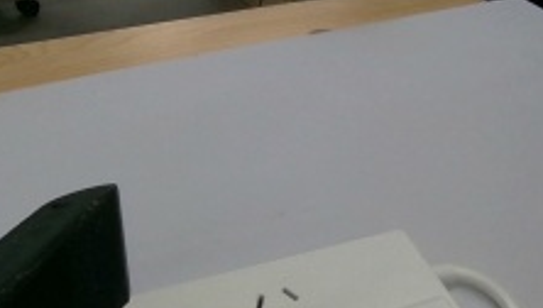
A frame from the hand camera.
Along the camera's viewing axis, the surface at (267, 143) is 34 centimeters out.
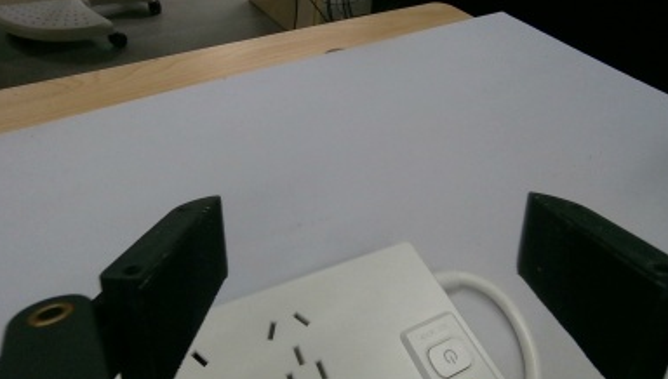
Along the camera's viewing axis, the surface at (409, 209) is 25 centimeters out.
